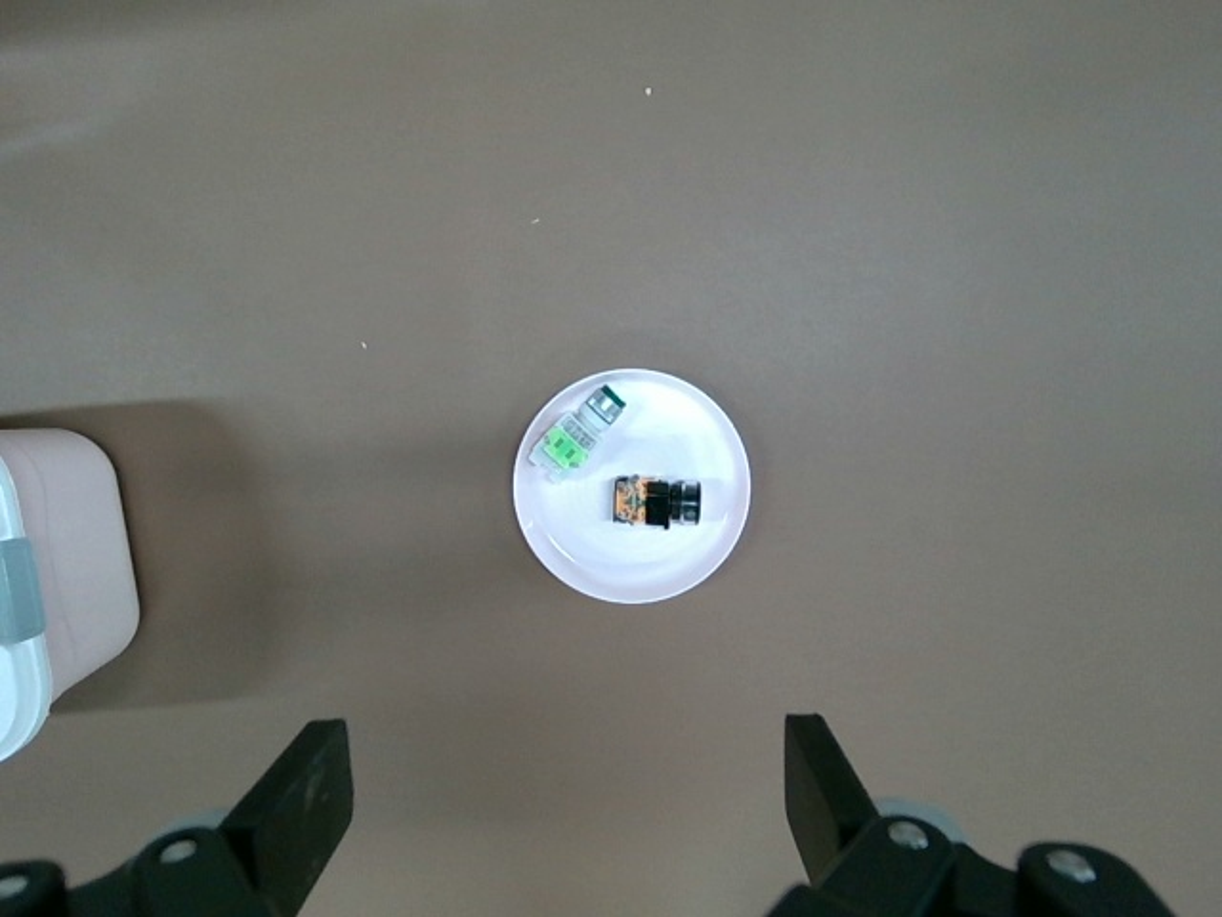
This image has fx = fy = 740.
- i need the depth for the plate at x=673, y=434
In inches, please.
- 23.0in
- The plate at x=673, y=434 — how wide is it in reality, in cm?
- 18.5cm
